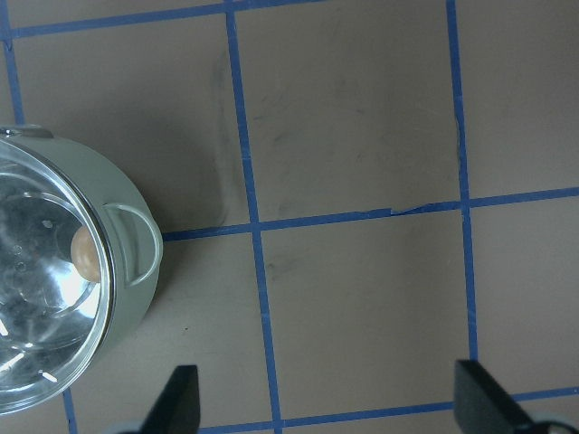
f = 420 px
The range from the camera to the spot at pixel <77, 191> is 33.9 centimeters.
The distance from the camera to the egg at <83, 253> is 38.9 centimeters.
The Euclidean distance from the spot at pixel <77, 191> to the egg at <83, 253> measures 7.8 centimeters.
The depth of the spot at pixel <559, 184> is 46.8 centimeters.
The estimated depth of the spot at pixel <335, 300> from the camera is 48.1 centimeters.
